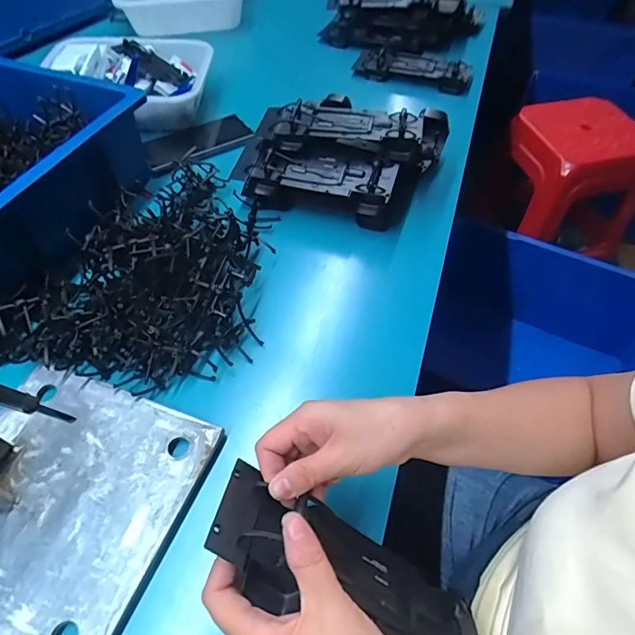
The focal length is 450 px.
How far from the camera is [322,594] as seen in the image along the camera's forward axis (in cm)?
22.2

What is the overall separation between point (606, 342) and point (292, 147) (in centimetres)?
115.6

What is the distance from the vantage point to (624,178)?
1.08 metres

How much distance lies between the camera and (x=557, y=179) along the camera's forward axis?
3.482ft

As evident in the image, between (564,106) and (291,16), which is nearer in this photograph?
(291,16)

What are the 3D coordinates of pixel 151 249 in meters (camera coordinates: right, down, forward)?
(-0.150, -0.062, 0.407)

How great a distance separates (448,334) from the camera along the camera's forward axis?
146.0cm

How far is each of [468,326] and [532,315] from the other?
185mm

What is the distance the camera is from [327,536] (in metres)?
0.28

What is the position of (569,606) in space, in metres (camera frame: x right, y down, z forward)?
(0.121, 0.139, 0.217)

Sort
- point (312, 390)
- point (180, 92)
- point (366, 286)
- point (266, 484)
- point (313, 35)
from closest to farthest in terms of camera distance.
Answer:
point (266, 484) → point (312, 390) → point (366, 286) → point (180, 92) → point (313, 35)

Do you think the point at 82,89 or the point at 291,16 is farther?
the point at 291,16

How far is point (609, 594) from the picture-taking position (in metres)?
0.21

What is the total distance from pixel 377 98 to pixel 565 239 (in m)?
0.95

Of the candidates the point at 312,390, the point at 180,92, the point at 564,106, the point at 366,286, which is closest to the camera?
the point at 312,390

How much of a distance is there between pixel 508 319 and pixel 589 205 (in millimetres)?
387

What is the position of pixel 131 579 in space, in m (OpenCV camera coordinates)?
(-0.129, 0.182, 0.314)

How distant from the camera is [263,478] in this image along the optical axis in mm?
285

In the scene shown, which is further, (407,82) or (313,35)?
(313,35)

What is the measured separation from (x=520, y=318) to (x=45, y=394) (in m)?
1.24

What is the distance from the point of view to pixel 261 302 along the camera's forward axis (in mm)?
474

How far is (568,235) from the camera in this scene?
1.40 m

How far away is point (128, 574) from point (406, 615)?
0.626 feet
